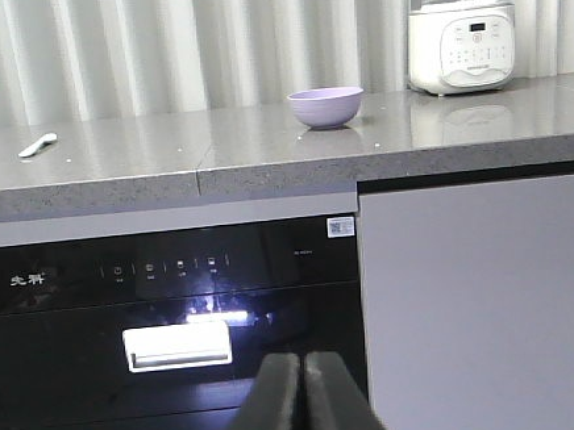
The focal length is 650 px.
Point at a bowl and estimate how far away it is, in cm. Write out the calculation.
Location: (323, 108)
Endpoints: (292, 111), (359, 105)
Size in the image = sqrt((359 - 292)^2 + (111 - 105)^2) = 67 px
Actual size ≈ 11.6 cm
Depth = focal length * actual size / size in the image = 650 * 11.6 / 67 = 112.5 cm
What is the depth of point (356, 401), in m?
0.098
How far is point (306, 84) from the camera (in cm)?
154.0
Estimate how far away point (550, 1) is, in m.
1.462
